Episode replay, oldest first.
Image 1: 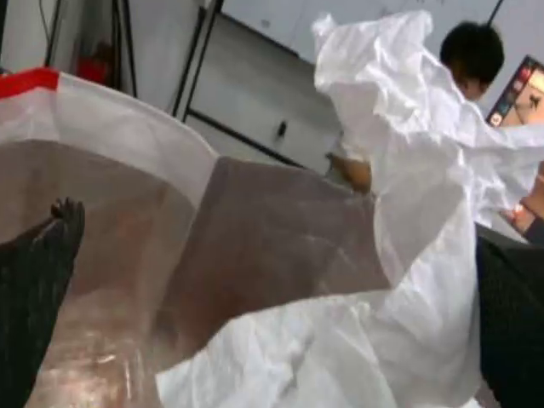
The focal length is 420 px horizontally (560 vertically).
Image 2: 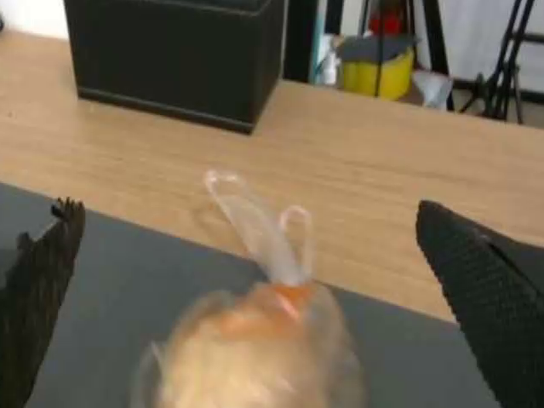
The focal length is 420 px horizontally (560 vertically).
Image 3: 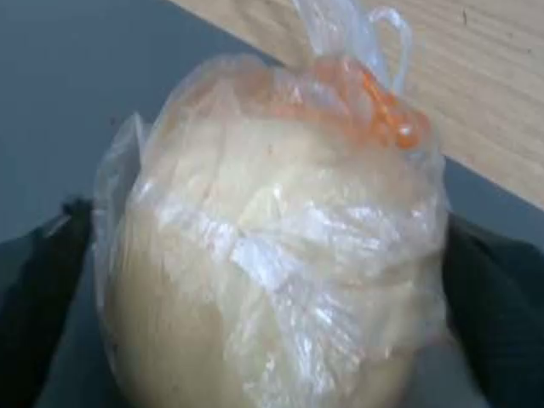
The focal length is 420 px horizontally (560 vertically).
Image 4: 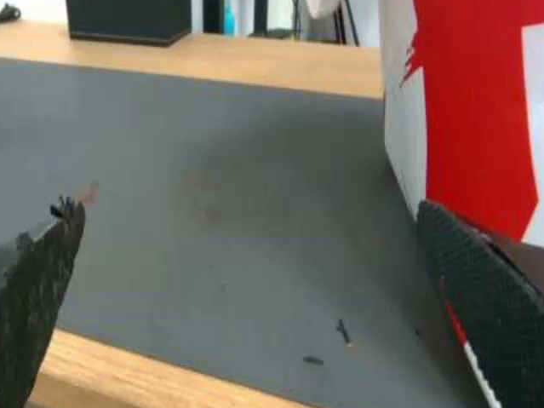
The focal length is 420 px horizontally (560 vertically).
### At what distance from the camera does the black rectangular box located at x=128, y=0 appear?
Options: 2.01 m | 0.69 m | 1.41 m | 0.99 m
0.69 m

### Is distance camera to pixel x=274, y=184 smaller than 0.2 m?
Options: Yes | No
No

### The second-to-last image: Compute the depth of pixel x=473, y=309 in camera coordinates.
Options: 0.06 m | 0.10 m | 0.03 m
0.10 m

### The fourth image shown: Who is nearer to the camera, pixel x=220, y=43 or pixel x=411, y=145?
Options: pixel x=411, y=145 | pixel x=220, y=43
pixel x=411, y=145

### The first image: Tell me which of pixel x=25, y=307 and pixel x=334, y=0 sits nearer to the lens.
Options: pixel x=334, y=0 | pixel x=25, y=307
pixel x=25, y=307

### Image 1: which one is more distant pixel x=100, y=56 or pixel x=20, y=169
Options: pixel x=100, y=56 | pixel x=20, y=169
pixel x=100, y=56

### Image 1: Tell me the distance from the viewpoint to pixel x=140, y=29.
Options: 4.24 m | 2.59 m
2.59 m

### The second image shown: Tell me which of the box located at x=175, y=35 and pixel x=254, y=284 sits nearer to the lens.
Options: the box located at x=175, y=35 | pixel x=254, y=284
pixel x=254, y=284

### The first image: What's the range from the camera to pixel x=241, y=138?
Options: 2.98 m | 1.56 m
2.98 m

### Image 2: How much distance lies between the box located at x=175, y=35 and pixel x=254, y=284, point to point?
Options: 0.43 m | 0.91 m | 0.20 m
0.20 m

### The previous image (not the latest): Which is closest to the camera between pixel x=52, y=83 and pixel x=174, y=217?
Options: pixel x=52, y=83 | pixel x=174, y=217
pixel x=174, y=217

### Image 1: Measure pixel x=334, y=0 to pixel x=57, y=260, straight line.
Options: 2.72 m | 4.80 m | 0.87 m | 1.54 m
2.72 m

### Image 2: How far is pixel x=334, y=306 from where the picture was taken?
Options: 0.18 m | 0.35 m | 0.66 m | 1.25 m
0.18 m

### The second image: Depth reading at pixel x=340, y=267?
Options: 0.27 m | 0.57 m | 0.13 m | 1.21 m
0.27 m

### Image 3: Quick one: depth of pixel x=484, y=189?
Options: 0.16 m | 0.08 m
0.16 m

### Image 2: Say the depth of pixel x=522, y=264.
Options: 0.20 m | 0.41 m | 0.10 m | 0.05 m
0.10 m

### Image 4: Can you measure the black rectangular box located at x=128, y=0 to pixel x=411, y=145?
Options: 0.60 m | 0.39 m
0.60 m

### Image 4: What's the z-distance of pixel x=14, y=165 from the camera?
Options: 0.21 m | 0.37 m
0.37 m

